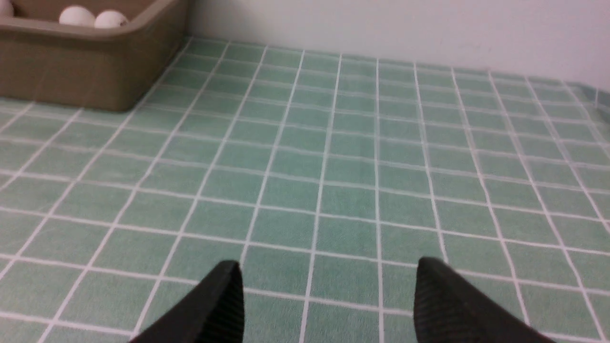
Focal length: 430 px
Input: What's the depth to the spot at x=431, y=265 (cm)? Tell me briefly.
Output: Its depth is about 11.0 centimetres.
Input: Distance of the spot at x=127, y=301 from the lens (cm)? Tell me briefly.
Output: 28.2 centimetres.
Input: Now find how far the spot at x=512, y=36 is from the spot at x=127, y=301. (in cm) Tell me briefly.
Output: About 54.0 centimetres apart.
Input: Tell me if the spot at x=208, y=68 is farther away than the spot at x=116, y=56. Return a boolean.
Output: true
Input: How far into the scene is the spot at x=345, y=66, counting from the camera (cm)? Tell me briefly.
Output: Approximately 60.8 centimetres.
